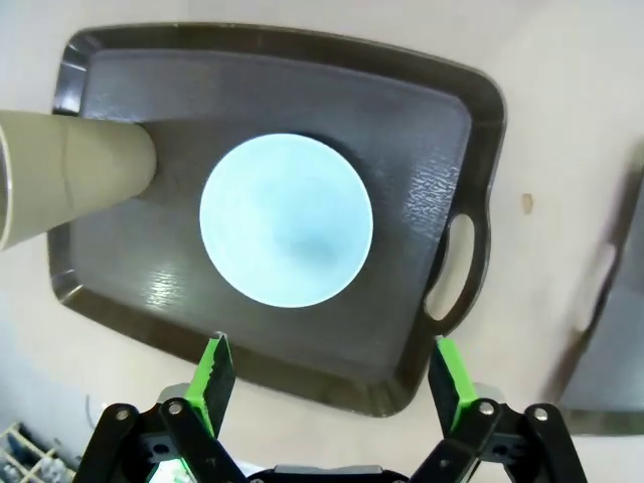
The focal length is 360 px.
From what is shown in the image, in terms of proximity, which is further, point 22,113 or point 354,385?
point 354,385

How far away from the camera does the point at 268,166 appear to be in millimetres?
225

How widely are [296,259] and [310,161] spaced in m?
0.064

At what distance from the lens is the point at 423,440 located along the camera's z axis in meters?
0.331

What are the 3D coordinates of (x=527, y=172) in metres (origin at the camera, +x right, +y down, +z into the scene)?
(0.159, -0.058, 0.250)

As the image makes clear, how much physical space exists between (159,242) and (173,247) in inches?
0.62

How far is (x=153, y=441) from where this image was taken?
0.086 m

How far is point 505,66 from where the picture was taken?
0.231 m

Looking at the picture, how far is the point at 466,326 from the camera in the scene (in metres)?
0.291

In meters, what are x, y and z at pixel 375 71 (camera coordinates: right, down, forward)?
(0.038, -0.127, 0.244)

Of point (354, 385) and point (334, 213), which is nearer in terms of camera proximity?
point (334, 213)

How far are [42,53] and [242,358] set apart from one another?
404mm

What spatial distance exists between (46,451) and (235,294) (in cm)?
349.6

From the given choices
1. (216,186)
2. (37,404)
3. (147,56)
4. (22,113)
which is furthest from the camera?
(37,404)

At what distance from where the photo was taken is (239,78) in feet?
0.855

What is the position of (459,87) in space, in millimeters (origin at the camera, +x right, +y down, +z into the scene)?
(96, -113, 230)

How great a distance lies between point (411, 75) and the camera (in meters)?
0.236

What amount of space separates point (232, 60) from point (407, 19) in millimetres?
138

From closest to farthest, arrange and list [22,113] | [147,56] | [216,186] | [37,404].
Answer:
[22,113], [216,186], [147,56], [37,404]

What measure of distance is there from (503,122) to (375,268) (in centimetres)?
14.6

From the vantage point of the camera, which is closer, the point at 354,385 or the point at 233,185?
the point at 233,185

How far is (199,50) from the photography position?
25.8 centimetres

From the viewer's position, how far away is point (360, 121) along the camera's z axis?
0.844ft
